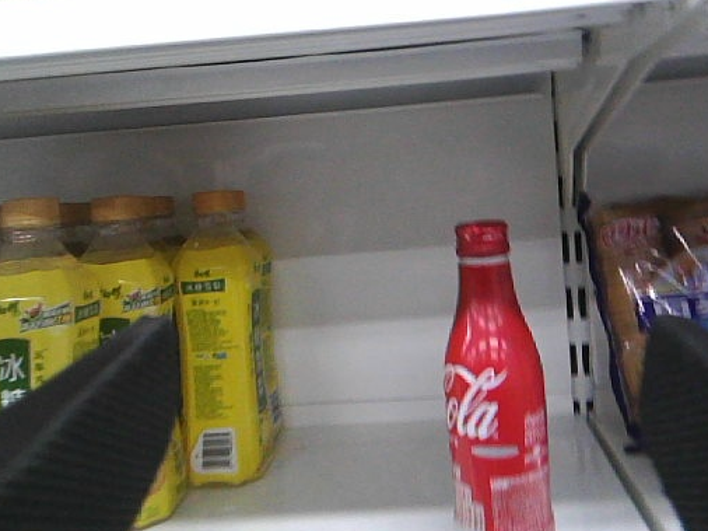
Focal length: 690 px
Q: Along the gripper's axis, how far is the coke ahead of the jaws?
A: 18.9 cm forward.
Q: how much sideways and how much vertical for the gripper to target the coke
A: Slide 4.2 cm right and 14.7 cm down.
